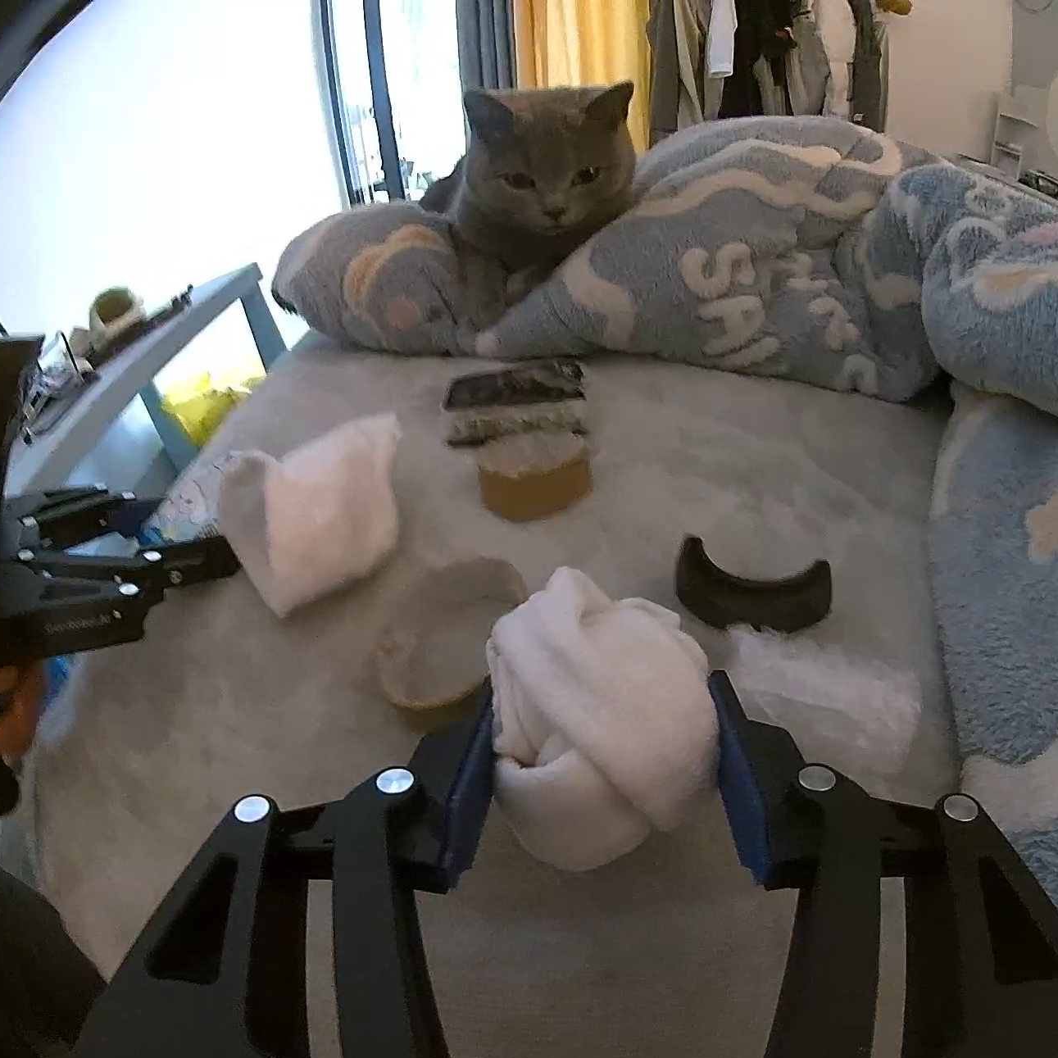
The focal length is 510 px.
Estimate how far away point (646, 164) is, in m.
0.300
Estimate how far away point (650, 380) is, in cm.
28.1
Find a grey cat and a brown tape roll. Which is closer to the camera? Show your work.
Grey cat: at (545, 175), depth: about 22.5 cm
Brown tape roll: at (531, 475), depth: about 18.6 cm
Compare the depths: 18.6 < 22.5
Closer to the camera: brown tape roll
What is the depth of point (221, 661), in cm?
14.4
